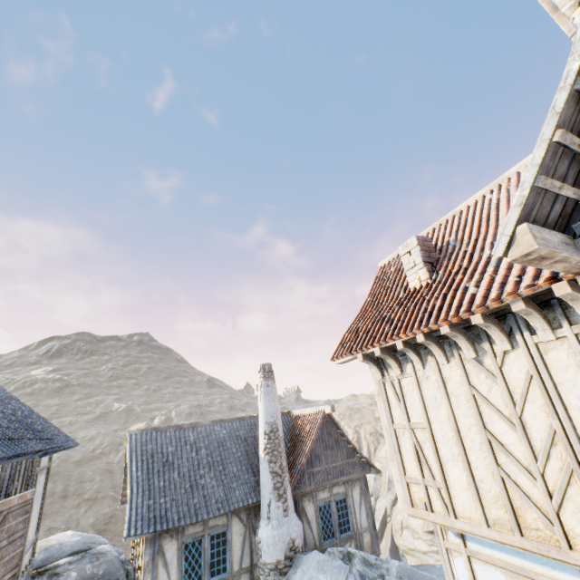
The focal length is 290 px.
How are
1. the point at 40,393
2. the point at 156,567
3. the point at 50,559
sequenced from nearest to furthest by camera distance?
1. the point at 156,567
2. the point at 50,559
3. the point at 40,393

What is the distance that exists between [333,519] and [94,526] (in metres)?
31.2

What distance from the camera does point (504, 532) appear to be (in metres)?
3.95

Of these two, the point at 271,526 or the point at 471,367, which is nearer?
the point at 471,367

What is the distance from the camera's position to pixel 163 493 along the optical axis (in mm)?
10211

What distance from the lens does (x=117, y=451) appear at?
4416 centimetres

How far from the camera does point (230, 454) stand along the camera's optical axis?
12.4 metres

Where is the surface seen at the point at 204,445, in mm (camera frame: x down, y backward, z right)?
(6641, -12391, -3659)

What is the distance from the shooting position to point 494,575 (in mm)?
4562

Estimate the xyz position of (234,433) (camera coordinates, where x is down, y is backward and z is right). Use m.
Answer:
(6.62, -13.37, -2.57)

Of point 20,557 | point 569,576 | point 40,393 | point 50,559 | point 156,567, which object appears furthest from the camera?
point 40,393

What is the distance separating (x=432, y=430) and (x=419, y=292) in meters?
2.61

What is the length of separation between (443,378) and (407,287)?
2.36 m

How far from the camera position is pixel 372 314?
699 centimetres

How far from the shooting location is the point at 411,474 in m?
5.37

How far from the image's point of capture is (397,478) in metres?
5.71

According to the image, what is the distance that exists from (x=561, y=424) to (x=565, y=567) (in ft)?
6.88

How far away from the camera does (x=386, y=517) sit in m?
31.7

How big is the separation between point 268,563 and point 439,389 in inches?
371

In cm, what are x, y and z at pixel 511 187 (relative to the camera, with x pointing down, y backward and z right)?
(-204, -575, 439)

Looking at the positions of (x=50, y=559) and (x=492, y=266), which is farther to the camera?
(x=50, y=559)

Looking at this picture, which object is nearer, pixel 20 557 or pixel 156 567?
pixel 20 557

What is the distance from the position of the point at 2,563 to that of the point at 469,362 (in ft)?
25.1
